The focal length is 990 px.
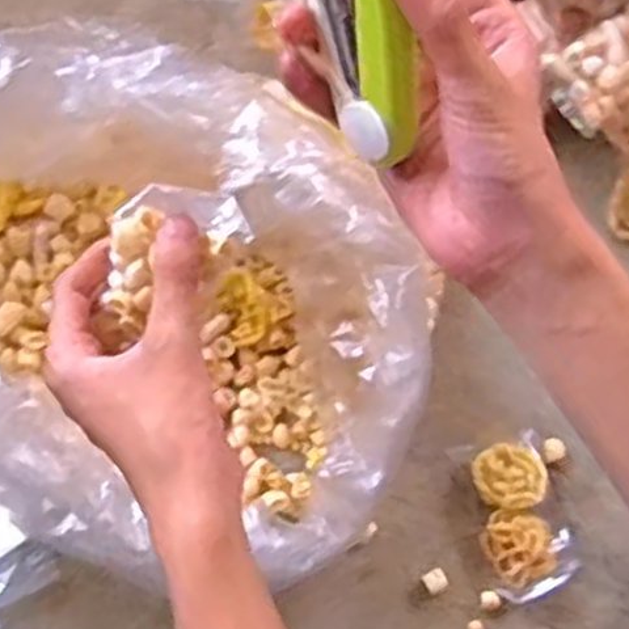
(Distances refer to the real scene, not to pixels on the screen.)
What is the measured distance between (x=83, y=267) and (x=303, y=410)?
0.272 m

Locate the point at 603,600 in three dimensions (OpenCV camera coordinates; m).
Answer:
(0.202, 0.200, 0.670)

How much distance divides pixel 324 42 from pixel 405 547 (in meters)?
0.399

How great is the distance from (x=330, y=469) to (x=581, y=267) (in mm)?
264

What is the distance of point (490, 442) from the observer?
0.699m

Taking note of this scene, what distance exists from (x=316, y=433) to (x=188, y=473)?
0.981ft

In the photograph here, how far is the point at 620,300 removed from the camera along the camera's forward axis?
0.400 meters

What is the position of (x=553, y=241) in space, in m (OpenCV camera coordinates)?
(0.096, -0.028, 0.396)

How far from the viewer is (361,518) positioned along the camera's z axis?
2.030 ft

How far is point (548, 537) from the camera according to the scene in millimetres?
669

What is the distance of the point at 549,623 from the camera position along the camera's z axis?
2.208 ft

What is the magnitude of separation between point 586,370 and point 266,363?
33.5cm

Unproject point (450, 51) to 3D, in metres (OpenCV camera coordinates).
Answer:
(0.050, -0.094, 0.369)

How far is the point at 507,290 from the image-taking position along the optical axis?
413 mm

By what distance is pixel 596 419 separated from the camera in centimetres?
41.2

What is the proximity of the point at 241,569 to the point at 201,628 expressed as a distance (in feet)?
0.096

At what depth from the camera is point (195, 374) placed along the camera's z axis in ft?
1.392

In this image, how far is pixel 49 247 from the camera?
2.272ft
